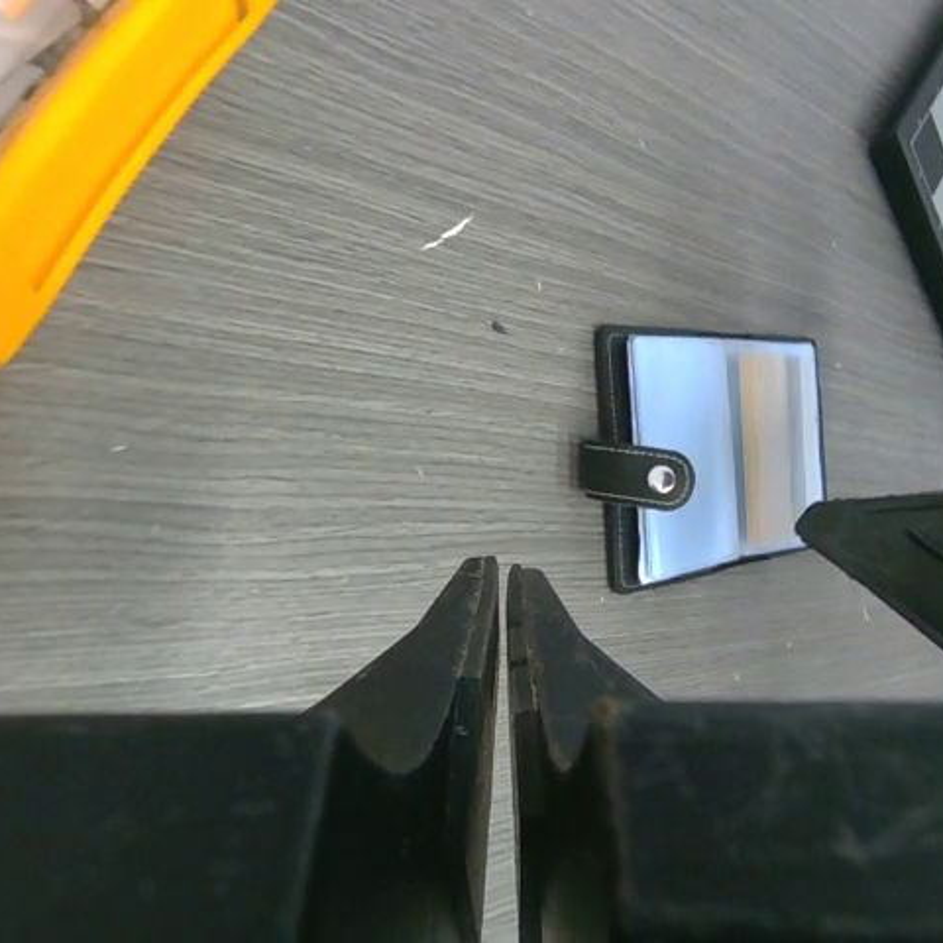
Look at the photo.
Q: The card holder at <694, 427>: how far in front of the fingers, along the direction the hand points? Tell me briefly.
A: Close to 6.2 inches.
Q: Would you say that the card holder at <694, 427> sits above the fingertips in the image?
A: Yes.
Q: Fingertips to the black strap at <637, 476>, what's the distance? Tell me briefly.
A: The black strap at <637, 476> is 6.3 inches away.
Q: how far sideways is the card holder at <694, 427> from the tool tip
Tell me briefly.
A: Should be 3.1 inches right.
